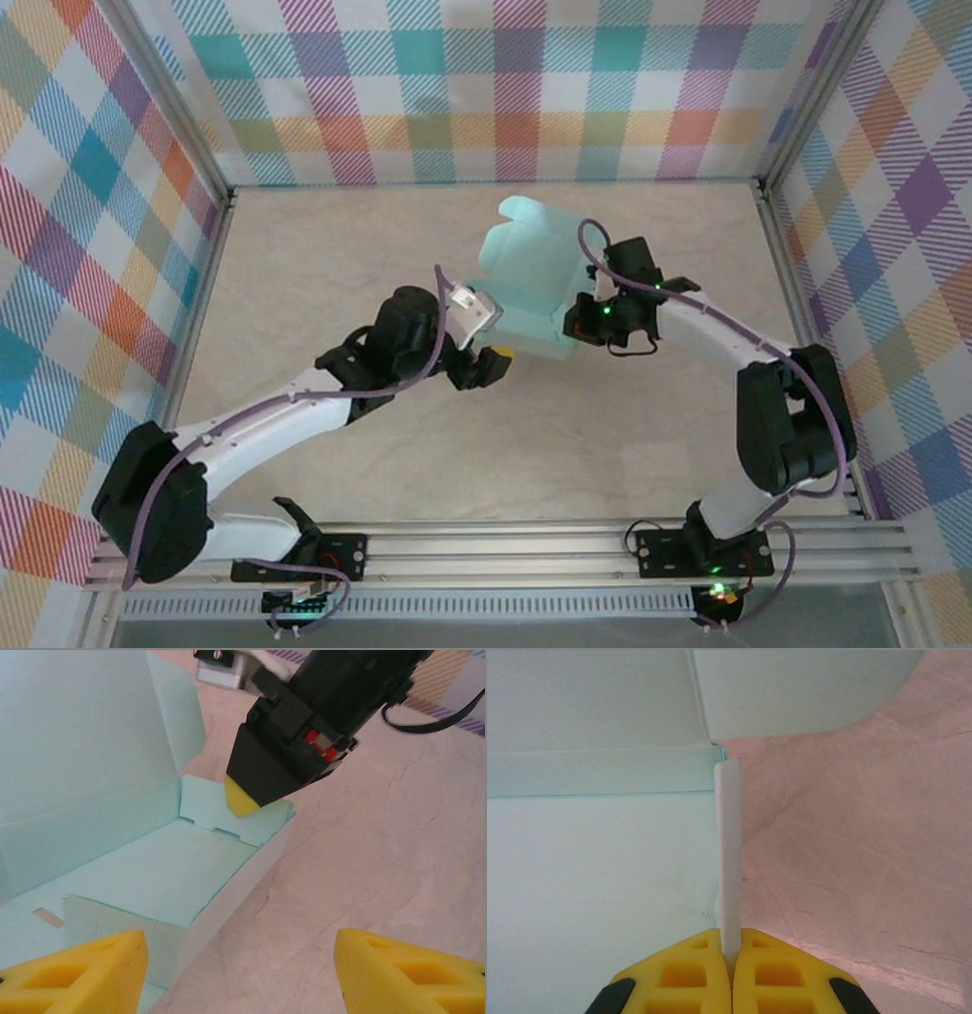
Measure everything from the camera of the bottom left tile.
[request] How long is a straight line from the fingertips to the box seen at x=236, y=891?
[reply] around 76 mm
